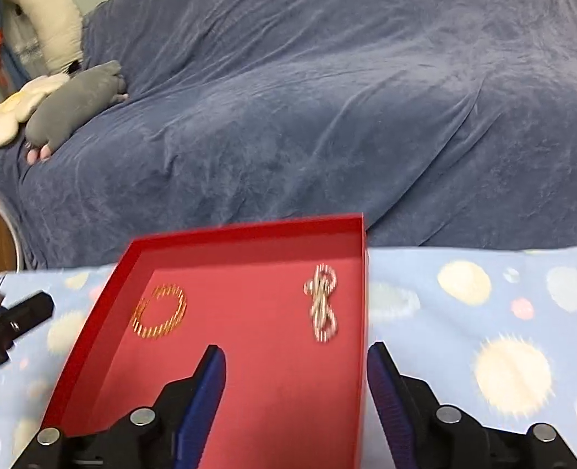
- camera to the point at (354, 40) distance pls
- Roughly 83.6 centimetres.
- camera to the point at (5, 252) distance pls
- Roughly 91.5 centimetres.
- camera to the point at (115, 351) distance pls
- Roughly 28.6 centimetres.
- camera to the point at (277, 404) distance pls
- Roughly 22.0 centimetres.
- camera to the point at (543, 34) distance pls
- Roughly 64.8 centimetres.
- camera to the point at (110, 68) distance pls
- Roughly 105.9 centimetres.
